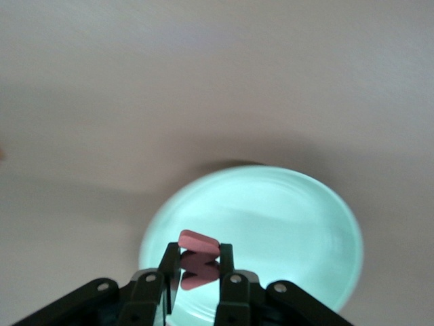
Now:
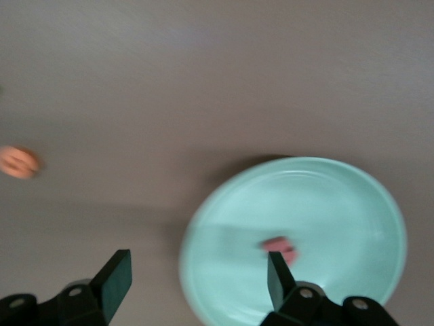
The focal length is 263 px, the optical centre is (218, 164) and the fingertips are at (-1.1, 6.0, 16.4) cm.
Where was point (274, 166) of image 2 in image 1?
[246, 172]
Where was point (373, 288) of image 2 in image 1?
[329, 294]
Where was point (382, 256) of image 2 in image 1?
[339, 266]
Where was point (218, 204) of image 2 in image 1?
[188, 199]
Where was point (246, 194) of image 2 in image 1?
[216, 194]
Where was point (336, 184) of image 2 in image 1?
[301, 194]
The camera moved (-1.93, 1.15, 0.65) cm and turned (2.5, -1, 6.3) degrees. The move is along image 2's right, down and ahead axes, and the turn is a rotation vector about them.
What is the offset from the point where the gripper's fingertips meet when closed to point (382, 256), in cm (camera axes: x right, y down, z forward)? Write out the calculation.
Same point in image 1: (339, 266)
Lens distortion: small
Corrected for the turn = (339, 266) rotated by (-2.5, 1, -6.3) degrees = (358, 266)
Shift in x = 358 - 382 = -24 px
Pixels from centre = 358 - 218 = 140 px
Depth = (focal length · move right - pixels from centre · move ahead) / shift = (263 · (-1.93) - 140 · 0.65) / (-24) = (-507.59 - 91) / (-24) = -598.59 / (-24) = 24.9 cm
Right of the camera ≈ 15.6 cm
Down from the camera ≈ 8.9 cm
From the fingertips = (right, down, depth) - fingertips = (15.6, 8.9, 24.9) - (-1.1, 6.0, 16.4) = (16.7, 2.9, 8.5) cm
Would closing now pinch that exact spot? no
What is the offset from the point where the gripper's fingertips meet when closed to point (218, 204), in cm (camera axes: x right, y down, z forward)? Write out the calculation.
Same point in image 1: (188, 199)
Lens distortion: small
Corrected for the turn = (188, 199) rotated by (-2.5, 1, -6.3) degrees = (197, 214)
Shift in x = 197 - 218 = -21 px
Pixels from centre = 197 - 218 = -21 px
Depth = (focal length · move right - pixels from centre · move ahead) / shift = (263 · (-1.93) - (-21) · 0.65) / (-21) = (-507.59 - (-13.65)) / (-21) = -493.94 / (-21) = 23.5 cm
Right of the camera = (x - centre x) · depth / focal length = (218 - 218) · 23.5 / 263 = 0.0 cm
Down from the camera = (y - centre y) · depth / focal length = (204 - 164) · 23.5 / 263 = 3.6 cm
From the fingertips = (right, down, depth) - fingertips = (0.0, 3.6, 23.5) - (-1.1, 6.0, 16.4) = (1.1, -2.4, 7.1) cm
Would closing now pinch that exact spot? no
